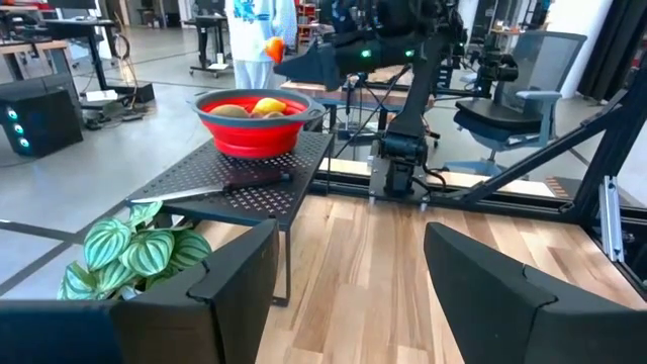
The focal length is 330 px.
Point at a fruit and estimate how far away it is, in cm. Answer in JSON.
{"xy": [275, 104], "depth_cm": 59.7}
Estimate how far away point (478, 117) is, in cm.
234.1
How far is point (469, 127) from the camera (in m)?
2.430
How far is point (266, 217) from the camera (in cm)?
39.8
